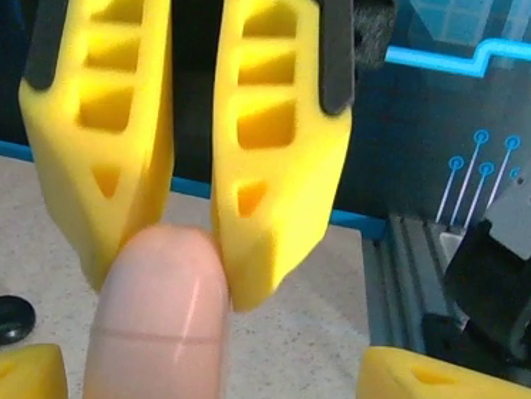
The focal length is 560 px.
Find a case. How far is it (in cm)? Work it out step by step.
Location: (161, 374)
Edges: (85, 364), (224, 377)
Size in the image = √((224 - 85)² + (377 - 364)²) = 140 px
Real size ≈ 2.0 cm
Depth = focal length × real size / size in the image = 560 × 2.0 / 140 = 8.0 cm
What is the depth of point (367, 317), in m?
0.546
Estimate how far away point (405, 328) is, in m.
0.534
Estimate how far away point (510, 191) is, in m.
0.379
